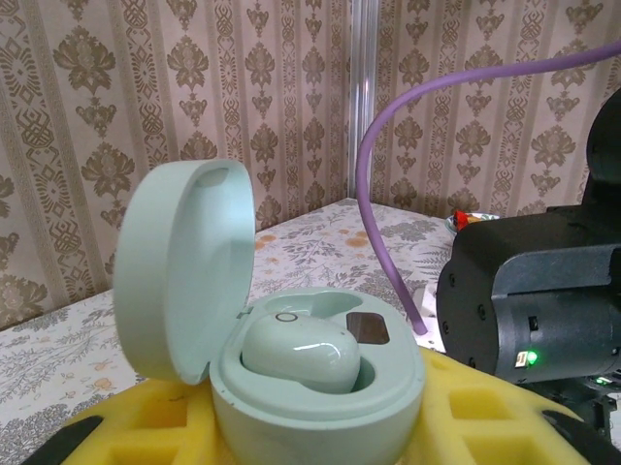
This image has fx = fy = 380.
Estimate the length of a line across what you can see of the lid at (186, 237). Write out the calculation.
Actual size ≈ 3.6 cm
Opposite edges: (172, 380), (194, 161)
Size in pixels = sqrt((194 - 172)^2 + (380 - 161)^2) = 220 px
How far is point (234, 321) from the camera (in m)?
0.084
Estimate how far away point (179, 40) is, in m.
0.535
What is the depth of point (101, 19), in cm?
45.6
